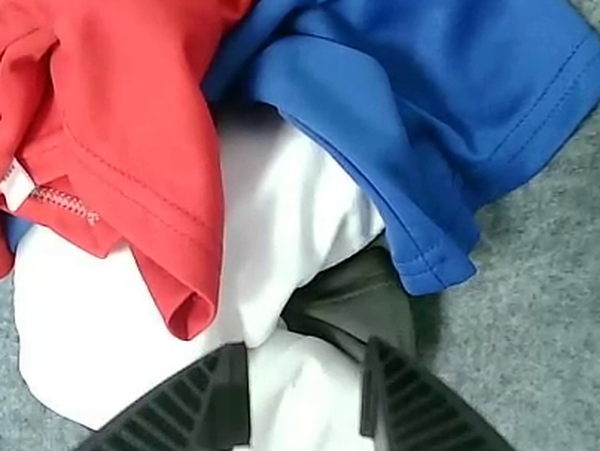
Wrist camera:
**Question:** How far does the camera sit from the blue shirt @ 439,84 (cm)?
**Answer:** about 25.1cm

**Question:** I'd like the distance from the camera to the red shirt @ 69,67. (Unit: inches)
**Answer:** about 8.0in

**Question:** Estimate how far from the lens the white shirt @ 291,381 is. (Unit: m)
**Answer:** about 0.239m

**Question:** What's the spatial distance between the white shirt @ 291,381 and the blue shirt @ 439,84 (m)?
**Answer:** about 0.122m

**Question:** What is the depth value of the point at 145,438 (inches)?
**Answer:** about 4.0in

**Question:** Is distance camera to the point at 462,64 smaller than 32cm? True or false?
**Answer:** true

